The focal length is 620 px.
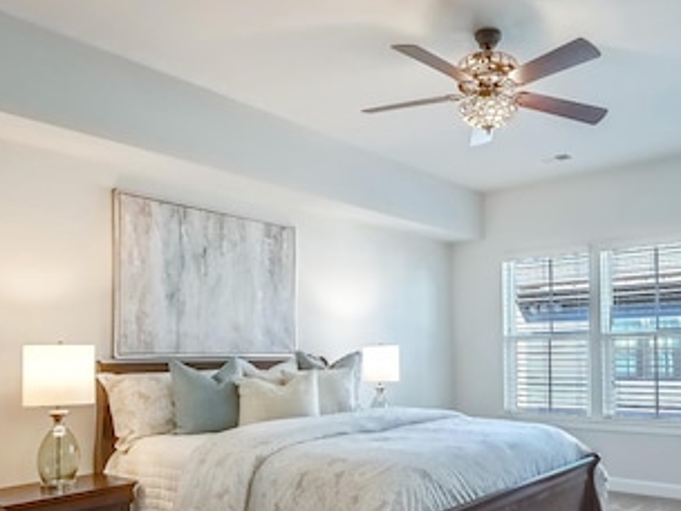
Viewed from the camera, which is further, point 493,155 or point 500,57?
point 493,155

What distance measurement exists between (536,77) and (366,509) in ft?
6.40

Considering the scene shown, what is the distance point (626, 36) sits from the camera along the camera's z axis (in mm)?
3051

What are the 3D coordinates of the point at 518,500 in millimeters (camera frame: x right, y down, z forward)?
(801, 1102, 2579)

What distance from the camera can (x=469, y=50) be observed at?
10.7 feet

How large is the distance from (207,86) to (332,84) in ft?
2.44

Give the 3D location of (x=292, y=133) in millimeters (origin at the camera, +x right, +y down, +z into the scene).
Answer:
(-268, -803, 4538)

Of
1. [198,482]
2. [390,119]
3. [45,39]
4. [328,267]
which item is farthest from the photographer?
[328,267]

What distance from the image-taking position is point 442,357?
20.3 feet

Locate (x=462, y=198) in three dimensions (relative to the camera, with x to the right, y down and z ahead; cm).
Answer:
(122, -54, 599)

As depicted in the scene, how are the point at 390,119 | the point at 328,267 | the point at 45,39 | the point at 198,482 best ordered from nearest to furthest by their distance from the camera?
the point at 198,482 → the point at 45,39 → the point at 390,119 → the point at 328,267

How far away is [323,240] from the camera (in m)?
5.29

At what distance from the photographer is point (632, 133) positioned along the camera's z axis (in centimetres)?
433

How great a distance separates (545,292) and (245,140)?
3.06 meters

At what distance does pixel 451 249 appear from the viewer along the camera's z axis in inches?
252

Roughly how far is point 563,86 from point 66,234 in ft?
9.76

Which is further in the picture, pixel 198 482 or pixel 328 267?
pixel 328 267

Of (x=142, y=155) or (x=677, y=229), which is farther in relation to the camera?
(x=677, y=229)

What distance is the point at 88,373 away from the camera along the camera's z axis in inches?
131

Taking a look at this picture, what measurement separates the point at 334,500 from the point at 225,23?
2.27 m

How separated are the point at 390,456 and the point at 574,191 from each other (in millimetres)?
3903

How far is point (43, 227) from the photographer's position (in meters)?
3.86

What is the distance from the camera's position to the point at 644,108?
3.89 m
